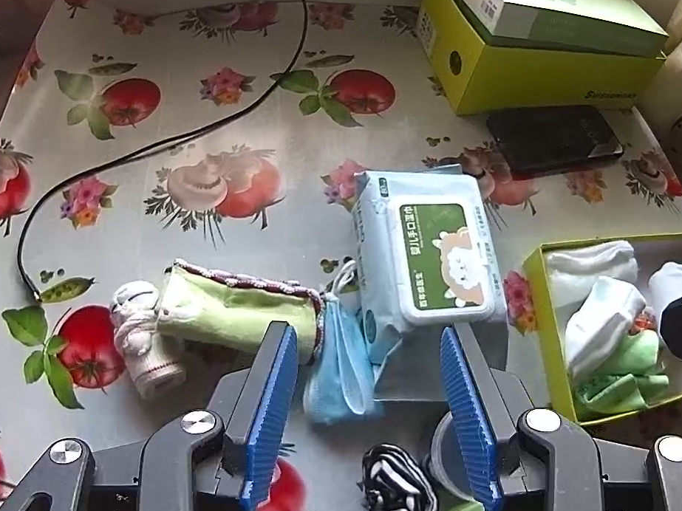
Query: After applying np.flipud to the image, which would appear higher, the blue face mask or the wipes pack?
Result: The blue face mask.
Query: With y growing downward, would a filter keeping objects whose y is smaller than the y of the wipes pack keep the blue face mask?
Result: No.
